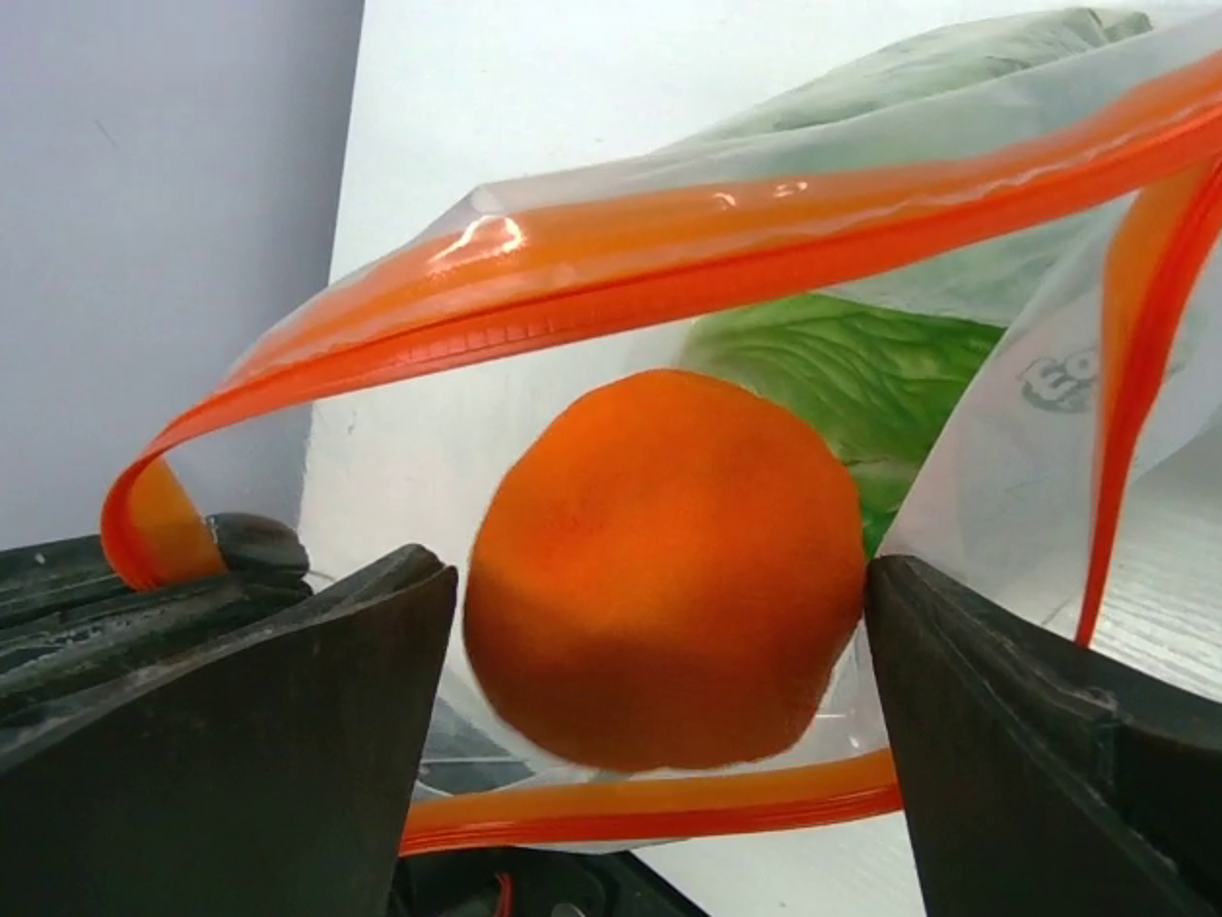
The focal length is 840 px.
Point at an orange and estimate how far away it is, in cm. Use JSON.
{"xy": [667, 574], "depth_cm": 11.5}
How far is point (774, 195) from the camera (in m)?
0.09
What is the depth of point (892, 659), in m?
0.13
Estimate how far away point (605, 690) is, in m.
0.12
